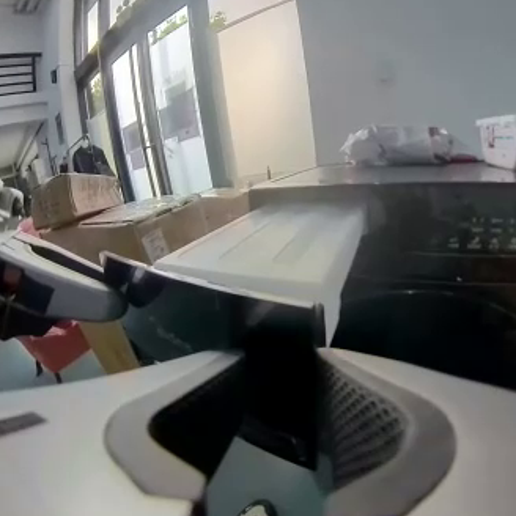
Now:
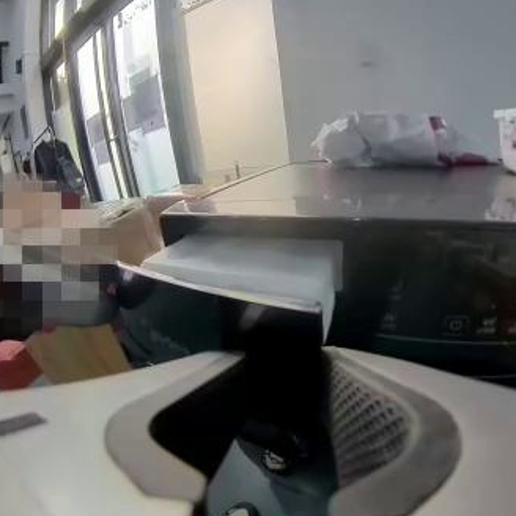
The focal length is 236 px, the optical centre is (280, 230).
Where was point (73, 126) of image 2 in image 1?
[108, 133]
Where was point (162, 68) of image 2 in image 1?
[197, 81]
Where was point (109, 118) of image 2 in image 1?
[145, 127]
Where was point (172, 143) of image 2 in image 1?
[206, 150]
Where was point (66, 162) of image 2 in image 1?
[103, 167]
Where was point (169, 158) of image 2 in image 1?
[203, 163]
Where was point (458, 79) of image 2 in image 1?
[464, 91]
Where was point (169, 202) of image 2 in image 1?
[200, 203]
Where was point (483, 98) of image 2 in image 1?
[484, 106]
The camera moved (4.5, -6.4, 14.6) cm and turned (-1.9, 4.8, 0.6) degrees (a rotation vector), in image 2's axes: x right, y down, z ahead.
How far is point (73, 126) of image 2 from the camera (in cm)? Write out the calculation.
Match in image 1: (108, 133)
Lens distortion: too large to triangulate
Estimated depth ≈ 204.1 cm
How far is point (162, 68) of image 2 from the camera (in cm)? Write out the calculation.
Match in image 1: (197, 81)
Lens distortion: too large to triangulate
Estimated depth ≈ 143.9 cm
